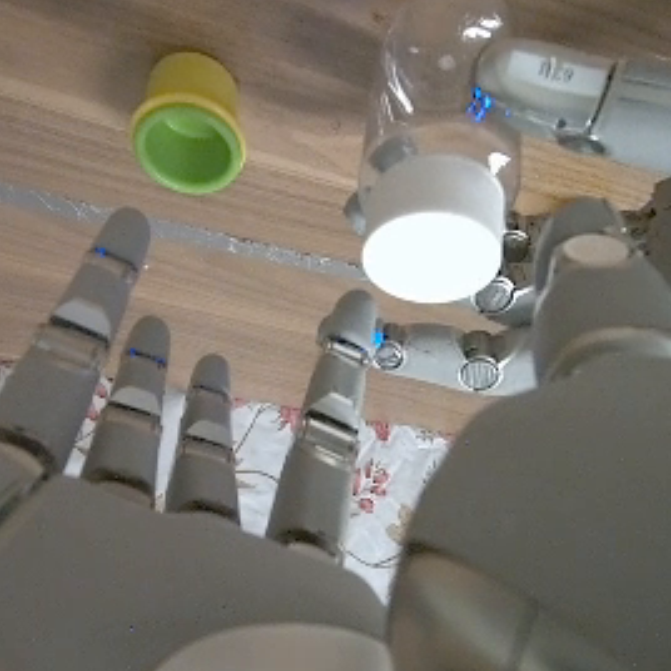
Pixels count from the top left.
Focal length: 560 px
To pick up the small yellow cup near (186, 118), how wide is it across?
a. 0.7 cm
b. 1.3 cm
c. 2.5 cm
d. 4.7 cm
d. 4.7 cm
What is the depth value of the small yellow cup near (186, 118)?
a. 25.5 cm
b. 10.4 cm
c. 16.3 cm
a. 25.5 cm
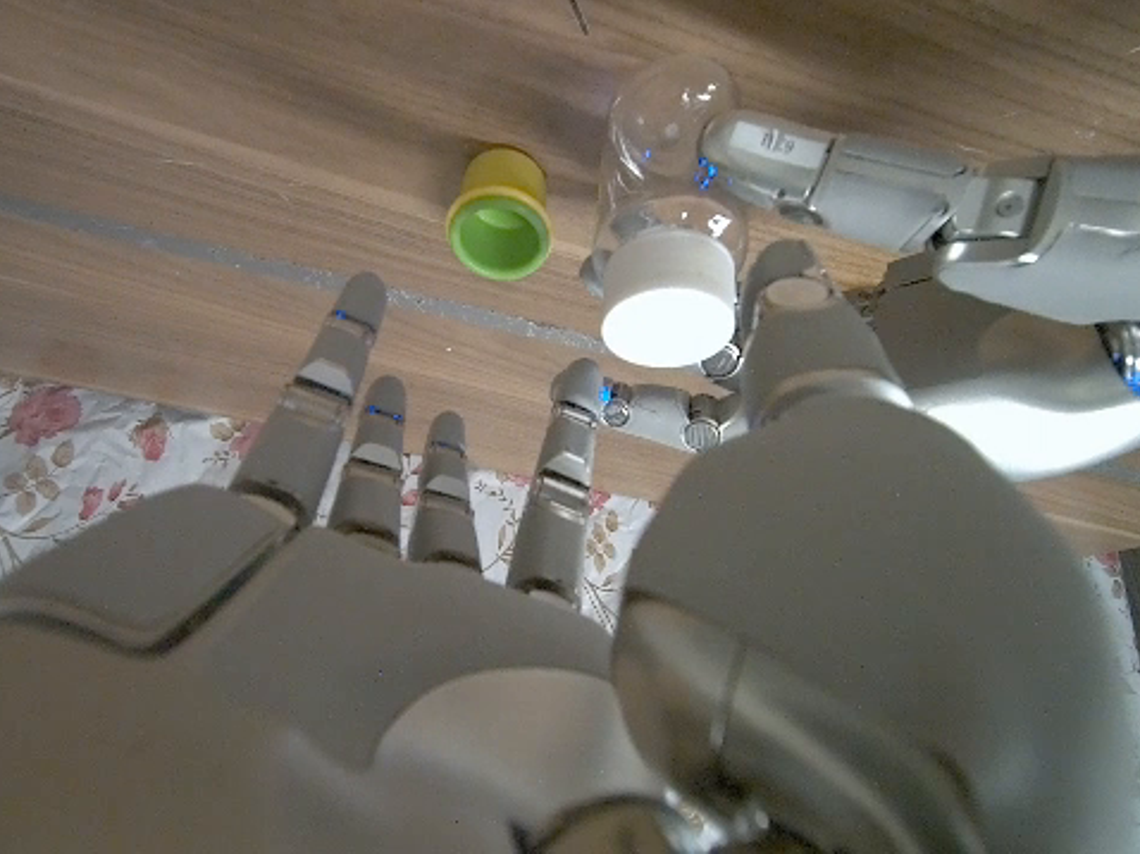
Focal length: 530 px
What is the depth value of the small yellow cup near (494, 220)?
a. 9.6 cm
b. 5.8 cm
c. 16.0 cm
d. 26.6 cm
d. 26.6 cm
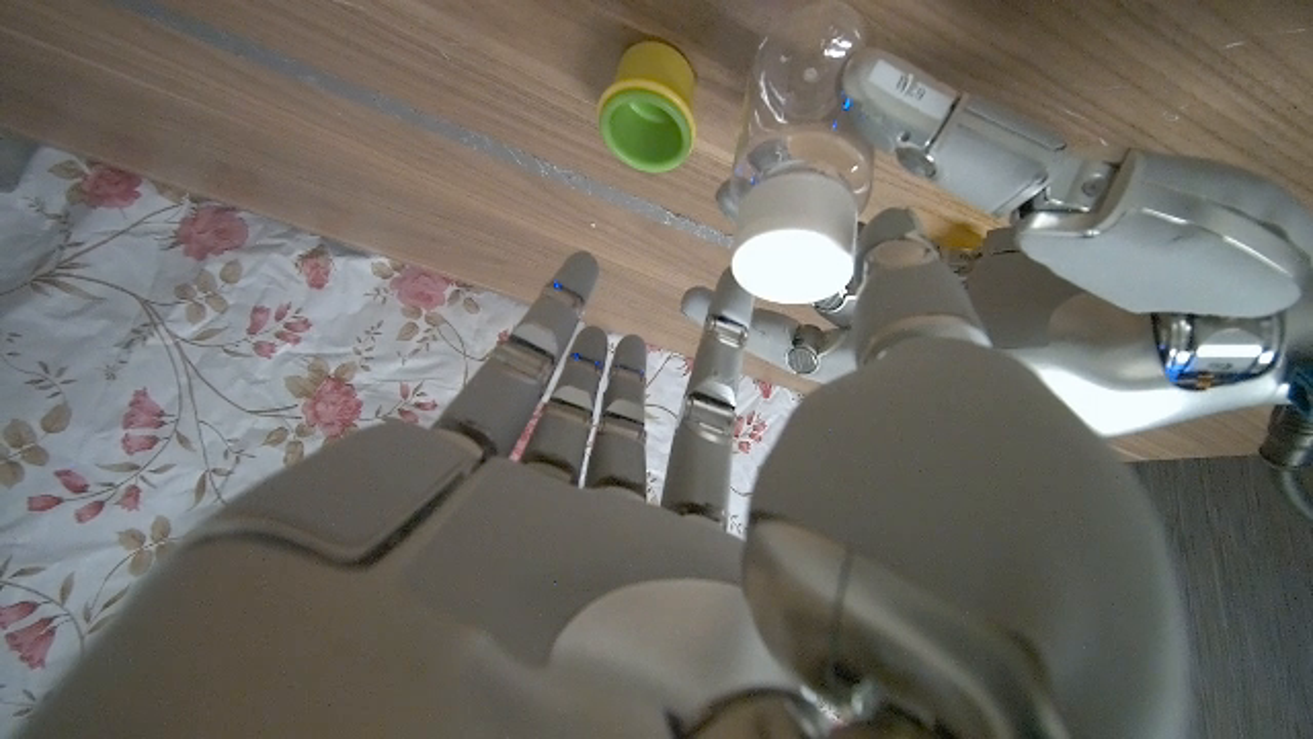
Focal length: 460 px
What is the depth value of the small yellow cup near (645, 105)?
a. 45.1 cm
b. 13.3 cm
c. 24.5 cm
c. 24.5 cm
